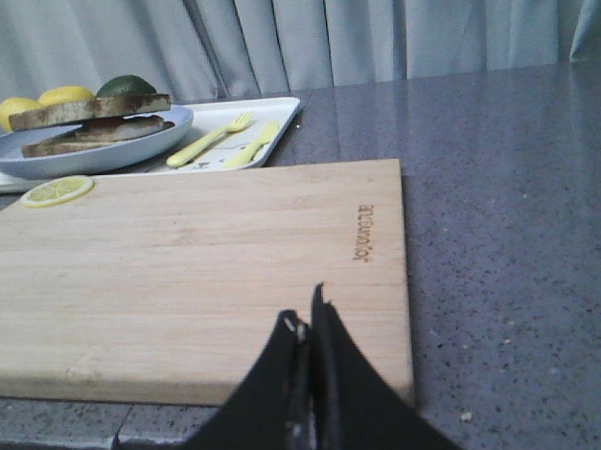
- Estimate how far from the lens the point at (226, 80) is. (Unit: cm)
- about 75.2 centimeters
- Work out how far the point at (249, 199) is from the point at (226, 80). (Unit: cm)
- about 46.3 centimeters
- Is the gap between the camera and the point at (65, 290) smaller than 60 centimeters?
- yes
